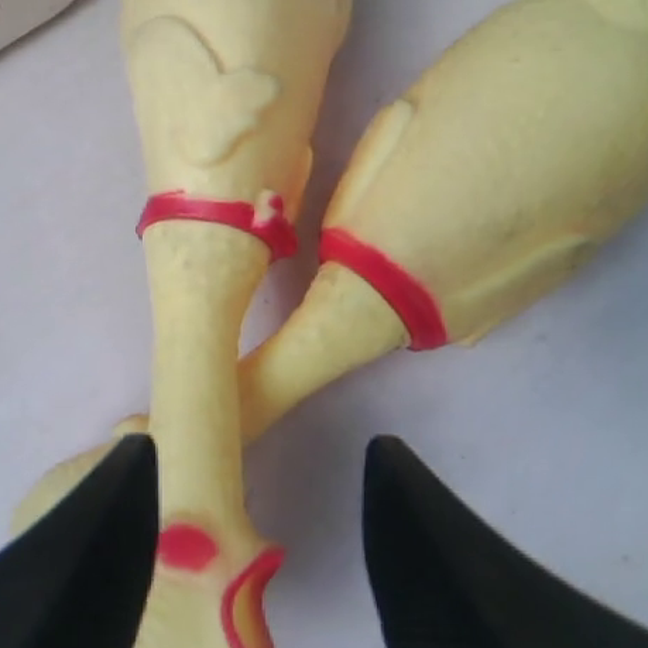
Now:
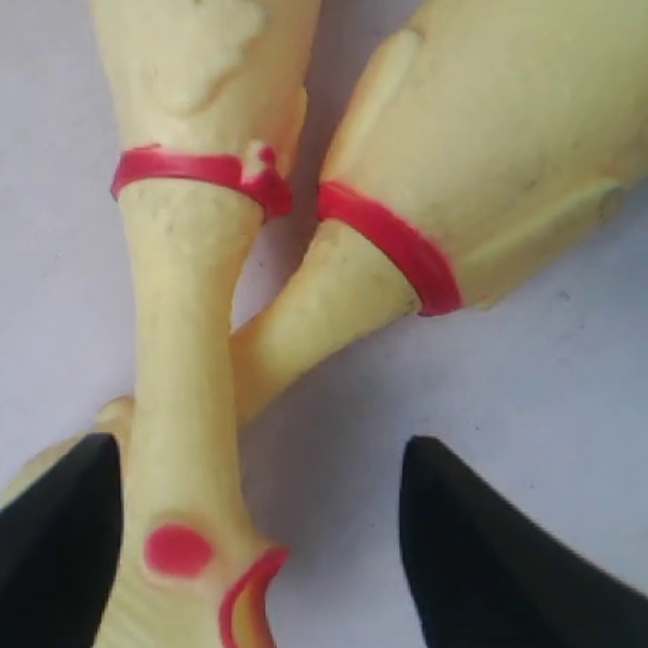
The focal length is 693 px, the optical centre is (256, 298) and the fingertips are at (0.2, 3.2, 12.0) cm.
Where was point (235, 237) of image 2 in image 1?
[245, 273]
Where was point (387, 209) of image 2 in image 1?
[381, 253]
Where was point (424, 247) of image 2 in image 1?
[413, 288]
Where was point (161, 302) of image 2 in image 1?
[177, 327]
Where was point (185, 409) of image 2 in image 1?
[195, 422]
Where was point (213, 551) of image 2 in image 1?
[217, 548]
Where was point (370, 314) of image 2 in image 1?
[364, 346]
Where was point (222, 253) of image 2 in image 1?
[233, 286]
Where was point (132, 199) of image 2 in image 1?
[155, 237]
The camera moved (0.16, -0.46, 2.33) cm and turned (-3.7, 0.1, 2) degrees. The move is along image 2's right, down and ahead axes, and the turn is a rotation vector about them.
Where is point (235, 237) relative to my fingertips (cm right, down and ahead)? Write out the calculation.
Match in image 1: (245, 273)
Lens distortion: small
Corrected for the turn = (245, 273) rotated by (3.7, -0.1, -2) degrees = (242, 228)
Disparity in y = 228 - 237 = -9 px, too small to triangulate
Depth by eye ≈ 18.2 cm
Right of the camera = (x - centre x) * depth / focal length = (235 - 256) * 18.2 / 693 = -0.6 cm
Down from the camera = (y - centre y) * depth / focal length = (237 - 298) * 18.2 / 693 = -1.6 cm
From the fingertips = (right, down, depth) - fingertips = (-0.6, -1.6, 18.2) - (0.2, 3.2, 12.0) = (-0.8, -4.8, 6.2) cm
Between the fingers? no
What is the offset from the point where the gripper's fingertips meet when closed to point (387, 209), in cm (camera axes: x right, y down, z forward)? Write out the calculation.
Match in image 1: (381, 253)
Lens distortion: small
Corrected for the turn = (381, 253) rotated by (3.7, -0.1, -2) degrees = (378, 203)
Disparity in x = 378 - 387 = -9 px, too small to triangulate
Depth by eye ≈ 18.7 cm
Right of the camera = (x - centre x) * depth / focal length = (387 - 256) * 18.7 / 693 = 3.5 cm
Down from the camera = (y - centre y) * depth / focal length = (209 - 298) * 18.7 / 693 = -2.4 cm
From the fingertips = (right, down, depth) - fingertips = (3.5, -2.4, 18.7) - (0.2, 3.2, 12.0) = (3.3, -5.6, 6.7) cm
Between the fingers? no
